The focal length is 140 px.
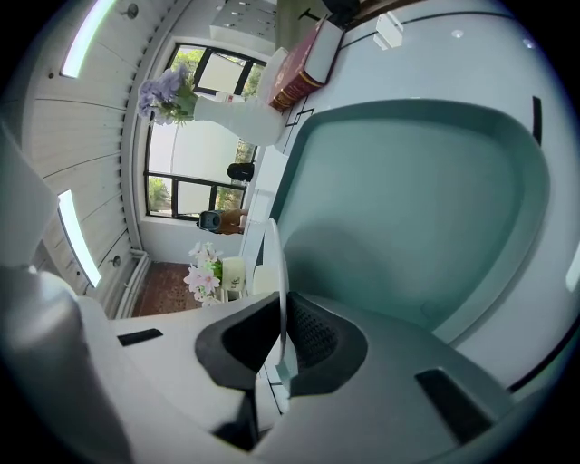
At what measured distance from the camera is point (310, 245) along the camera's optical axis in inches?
6.29

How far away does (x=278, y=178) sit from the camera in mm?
272

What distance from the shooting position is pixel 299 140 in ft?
0.606

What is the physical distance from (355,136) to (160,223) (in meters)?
3.396

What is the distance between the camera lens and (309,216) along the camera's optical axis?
0.545ft

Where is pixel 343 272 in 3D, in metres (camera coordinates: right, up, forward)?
(0.048, -0.039, 0.114)

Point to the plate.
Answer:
[275, 264]

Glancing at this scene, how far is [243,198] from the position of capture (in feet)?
9.463

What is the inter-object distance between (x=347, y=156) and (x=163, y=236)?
3.566 meters

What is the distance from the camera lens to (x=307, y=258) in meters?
0.161

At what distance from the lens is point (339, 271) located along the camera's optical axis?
0.386ft

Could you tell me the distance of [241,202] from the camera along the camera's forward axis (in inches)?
115.82

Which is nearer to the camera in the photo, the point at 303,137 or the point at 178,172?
the point at 303,137

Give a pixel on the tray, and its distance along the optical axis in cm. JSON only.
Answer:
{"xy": [409, 199], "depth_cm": 7.1}

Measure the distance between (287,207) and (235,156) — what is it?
109.58 inches

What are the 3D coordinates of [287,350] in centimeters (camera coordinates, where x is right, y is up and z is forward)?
(-0.1, -18.2, 16.5)

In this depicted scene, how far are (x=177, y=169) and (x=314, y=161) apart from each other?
10.133ft

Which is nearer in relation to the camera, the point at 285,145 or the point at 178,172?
the point at 285,145

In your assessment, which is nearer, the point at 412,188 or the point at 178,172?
the point at 412,188
